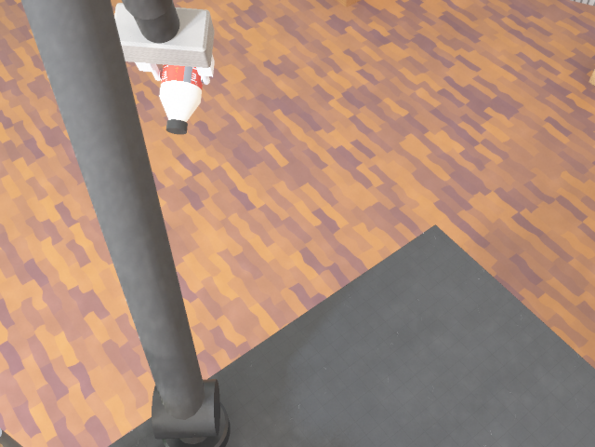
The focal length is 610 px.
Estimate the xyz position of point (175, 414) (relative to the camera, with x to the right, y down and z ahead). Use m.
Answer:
(-0.155, 0.242, 0.774)

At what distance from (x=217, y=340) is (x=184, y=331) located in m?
1.301

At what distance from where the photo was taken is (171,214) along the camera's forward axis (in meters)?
2.245

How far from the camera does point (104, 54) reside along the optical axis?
42.8cm

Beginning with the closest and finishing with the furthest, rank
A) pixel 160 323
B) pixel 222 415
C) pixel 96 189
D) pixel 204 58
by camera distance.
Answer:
pixel 96 189, pixel 160 323, pixel 204 58, pixel 222 415

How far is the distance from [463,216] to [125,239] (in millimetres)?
1844

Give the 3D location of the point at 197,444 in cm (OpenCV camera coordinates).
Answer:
(-13.9, 30.7, 85.1)

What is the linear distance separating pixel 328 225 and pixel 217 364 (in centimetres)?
64.1

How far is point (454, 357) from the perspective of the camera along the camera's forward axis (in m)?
0.961

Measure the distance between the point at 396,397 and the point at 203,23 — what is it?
0.597 metres

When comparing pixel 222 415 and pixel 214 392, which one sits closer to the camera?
pixel 214 392

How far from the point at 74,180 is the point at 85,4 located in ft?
6.818

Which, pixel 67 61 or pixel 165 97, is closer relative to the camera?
pixel 67 61

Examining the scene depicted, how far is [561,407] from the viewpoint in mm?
912

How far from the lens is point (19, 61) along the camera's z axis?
277.2 centimetres

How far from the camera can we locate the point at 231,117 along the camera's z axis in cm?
254.3

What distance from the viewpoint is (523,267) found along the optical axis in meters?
2.093

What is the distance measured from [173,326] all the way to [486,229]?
1741 mm

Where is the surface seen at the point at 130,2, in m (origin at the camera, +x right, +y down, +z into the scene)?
(-0.176, -0.232, 0.644)

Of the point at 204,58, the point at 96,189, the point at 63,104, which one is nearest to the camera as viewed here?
the point at 63,104

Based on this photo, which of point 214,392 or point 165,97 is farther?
point 165,97

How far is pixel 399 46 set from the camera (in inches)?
110.63

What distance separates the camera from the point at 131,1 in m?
0.641
